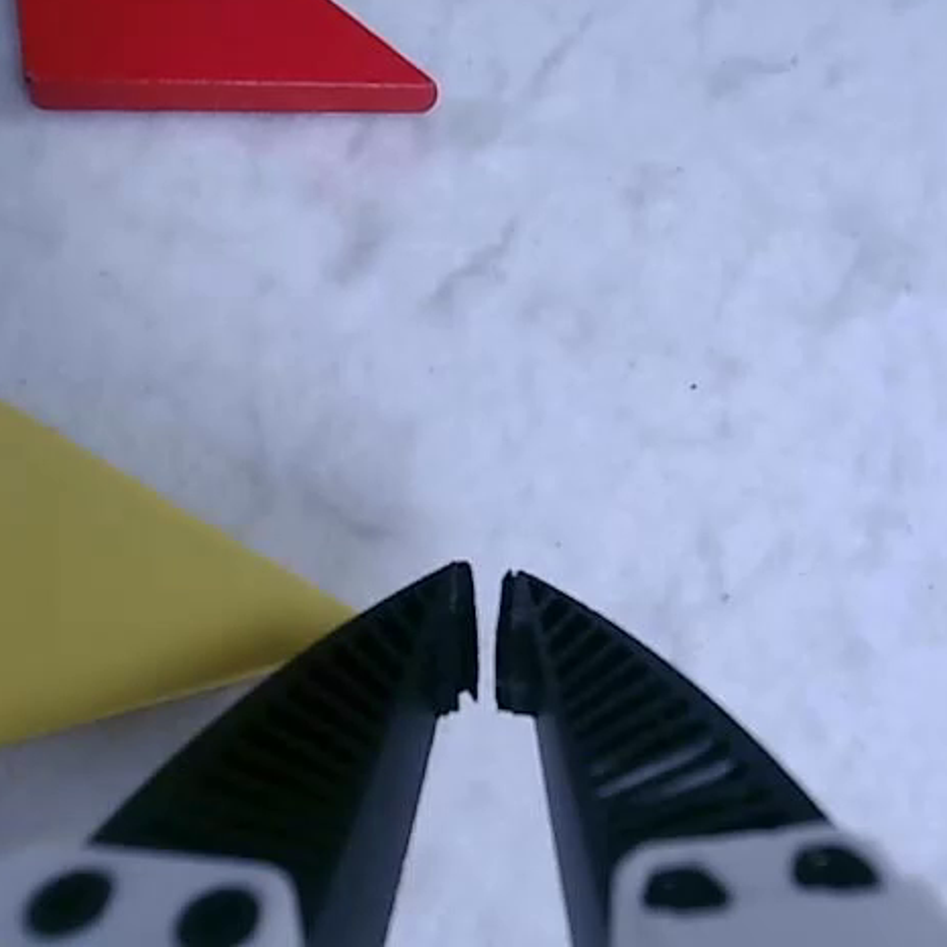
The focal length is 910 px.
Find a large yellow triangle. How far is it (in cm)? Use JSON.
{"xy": [49, 584], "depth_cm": 13.2}
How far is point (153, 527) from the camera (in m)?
0.138
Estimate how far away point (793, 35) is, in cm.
20.7
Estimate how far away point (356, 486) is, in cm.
15.4
